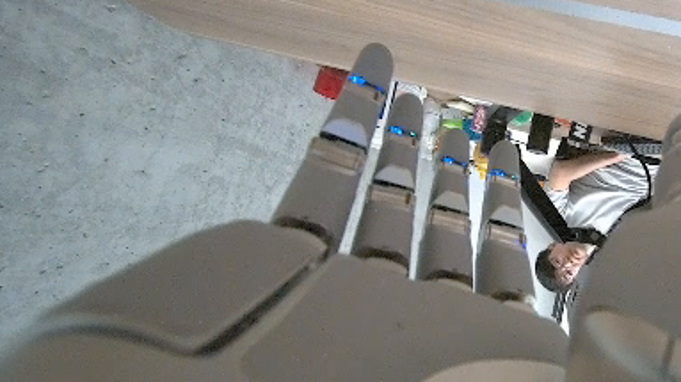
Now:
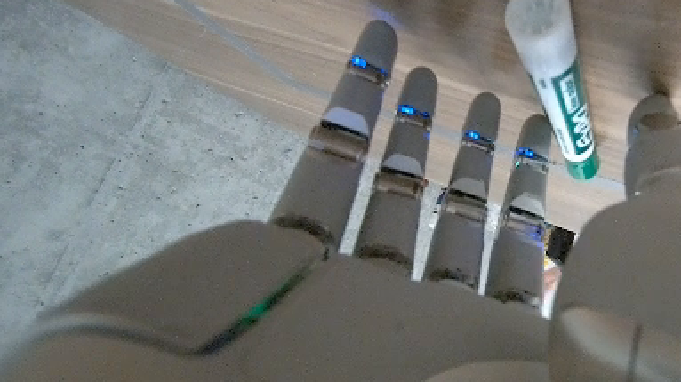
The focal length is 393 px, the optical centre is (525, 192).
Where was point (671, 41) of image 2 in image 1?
out of view
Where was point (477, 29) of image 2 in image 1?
out of view
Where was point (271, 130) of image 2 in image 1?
[155, 31]
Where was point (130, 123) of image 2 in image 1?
out of view
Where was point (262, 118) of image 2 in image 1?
[141, 15]
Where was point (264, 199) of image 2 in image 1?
[163, 112]
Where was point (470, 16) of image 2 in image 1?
out of view
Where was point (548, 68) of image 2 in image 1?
out of view
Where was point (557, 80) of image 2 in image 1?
out of view
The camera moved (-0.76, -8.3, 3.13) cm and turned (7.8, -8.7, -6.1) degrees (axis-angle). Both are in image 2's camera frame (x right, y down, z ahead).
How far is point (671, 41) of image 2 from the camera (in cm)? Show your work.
Same point in image 1: out of view, so can't triangulate
Depth by eye ≈ 11.6 cm
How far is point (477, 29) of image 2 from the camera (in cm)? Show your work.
Same point in image 1: out of view, so can't triangulate
Depth by eye ≈ 14.8 cm
